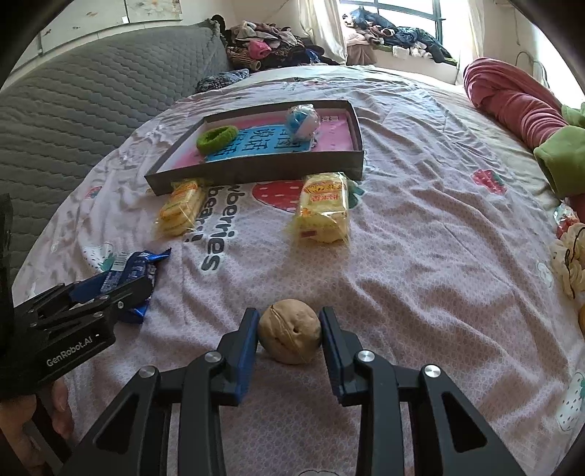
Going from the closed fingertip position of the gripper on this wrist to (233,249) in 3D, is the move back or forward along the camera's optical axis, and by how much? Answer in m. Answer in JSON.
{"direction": "forward", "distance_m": 0.052}

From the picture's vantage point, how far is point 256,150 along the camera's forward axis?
0.986 ft

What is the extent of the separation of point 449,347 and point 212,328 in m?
0.15

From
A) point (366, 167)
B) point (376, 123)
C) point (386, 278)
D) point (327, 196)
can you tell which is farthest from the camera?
point (376, 123)

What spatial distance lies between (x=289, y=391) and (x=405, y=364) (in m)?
0.07

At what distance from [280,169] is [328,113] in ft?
0.74

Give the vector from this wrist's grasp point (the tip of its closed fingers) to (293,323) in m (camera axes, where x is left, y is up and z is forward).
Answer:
(0.000, 0.004, -0.025)

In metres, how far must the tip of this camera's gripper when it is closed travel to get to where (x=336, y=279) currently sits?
0.04

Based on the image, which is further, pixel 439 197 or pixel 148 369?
pixel 439 197

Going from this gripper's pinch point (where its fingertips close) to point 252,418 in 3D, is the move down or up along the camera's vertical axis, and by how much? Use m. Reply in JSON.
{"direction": "down", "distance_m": 0.053}

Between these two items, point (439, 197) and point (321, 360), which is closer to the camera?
point (321, 360)

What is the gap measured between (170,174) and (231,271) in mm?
195

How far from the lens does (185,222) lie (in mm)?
208

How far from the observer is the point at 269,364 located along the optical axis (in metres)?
0.12

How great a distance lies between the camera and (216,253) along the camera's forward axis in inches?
7.18

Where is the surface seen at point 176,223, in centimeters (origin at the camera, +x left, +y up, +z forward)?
(11.5, 3.3, 20.5)

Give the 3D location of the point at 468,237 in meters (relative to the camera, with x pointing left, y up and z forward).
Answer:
(-0.160, 0.017, 0.156)

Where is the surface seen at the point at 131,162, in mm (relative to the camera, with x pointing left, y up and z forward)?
(378, 221, 400)

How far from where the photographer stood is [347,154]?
216 millimetres

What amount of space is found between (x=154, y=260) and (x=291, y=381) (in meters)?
0.15

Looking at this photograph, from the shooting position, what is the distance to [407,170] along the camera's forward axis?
9.01 inches

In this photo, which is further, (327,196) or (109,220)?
(109,220)

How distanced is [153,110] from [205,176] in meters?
0.86

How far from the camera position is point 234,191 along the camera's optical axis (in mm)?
251

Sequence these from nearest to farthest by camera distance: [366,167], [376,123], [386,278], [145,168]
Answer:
[386,278] → [366,167] → [376,123] → [145,168]

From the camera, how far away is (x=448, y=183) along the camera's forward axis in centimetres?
20.6

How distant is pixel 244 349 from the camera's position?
0.08 m
